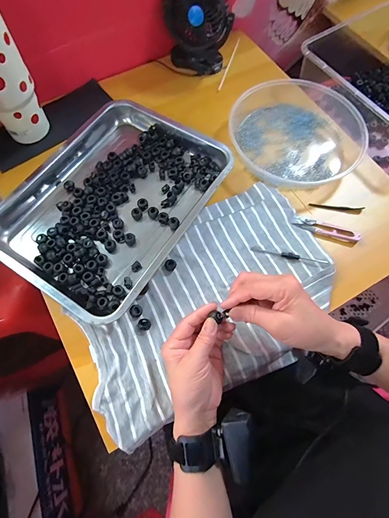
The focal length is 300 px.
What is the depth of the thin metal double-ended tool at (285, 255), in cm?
45.4
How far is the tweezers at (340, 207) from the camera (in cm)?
48.9
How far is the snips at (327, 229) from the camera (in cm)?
47.0
